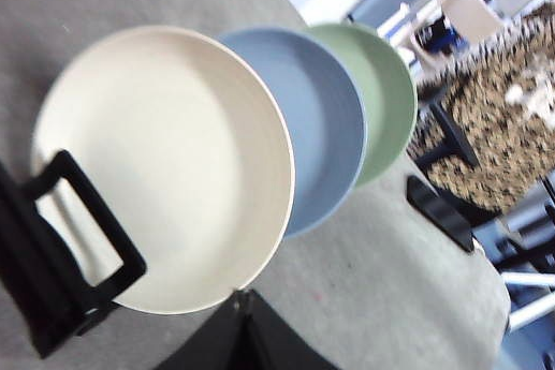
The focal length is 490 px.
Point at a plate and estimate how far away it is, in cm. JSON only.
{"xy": [311, 86], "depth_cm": 43.8}
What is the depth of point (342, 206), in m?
0.681
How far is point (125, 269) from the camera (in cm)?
34.6
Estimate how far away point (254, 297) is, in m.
0.124
